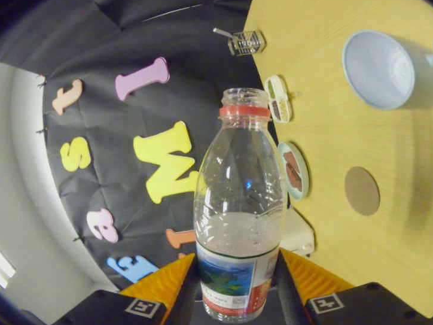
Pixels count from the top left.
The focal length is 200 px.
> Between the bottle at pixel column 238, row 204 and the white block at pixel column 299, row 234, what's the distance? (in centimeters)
54.8cm
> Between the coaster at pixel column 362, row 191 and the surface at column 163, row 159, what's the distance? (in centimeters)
79.9cm
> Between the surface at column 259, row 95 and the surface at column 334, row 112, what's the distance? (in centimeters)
32.8cm
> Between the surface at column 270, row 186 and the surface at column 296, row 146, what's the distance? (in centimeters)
52.2cm
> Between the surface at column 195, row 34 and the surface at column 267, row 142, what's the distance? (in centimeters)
100.6cm
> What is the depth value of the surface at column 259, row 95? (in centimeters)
10.9cm
